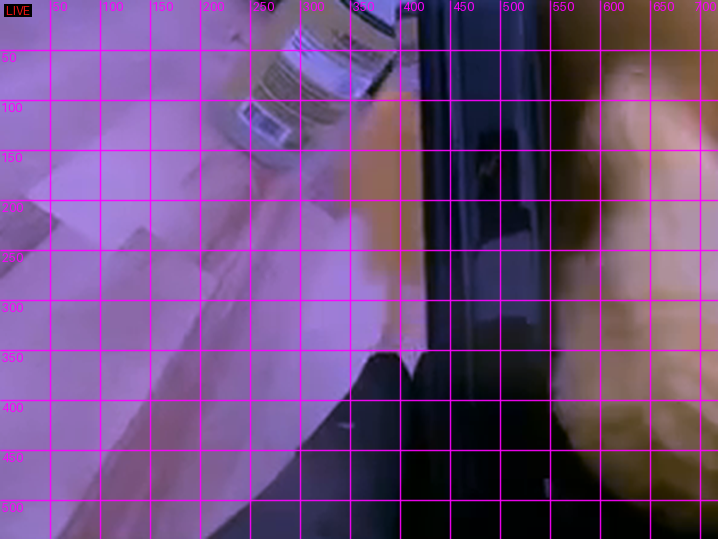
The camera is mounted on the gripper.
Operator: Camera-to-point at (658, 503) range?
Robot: approximately 6.2 centimetres
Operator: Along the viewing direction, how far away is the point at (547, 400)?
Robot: approximately 7.0 centimetres
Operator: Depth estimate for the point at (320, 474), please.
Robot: approximately 7.1 centimetres
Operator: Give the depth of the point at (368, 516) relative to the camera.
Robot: approximately 6.3 centimetres
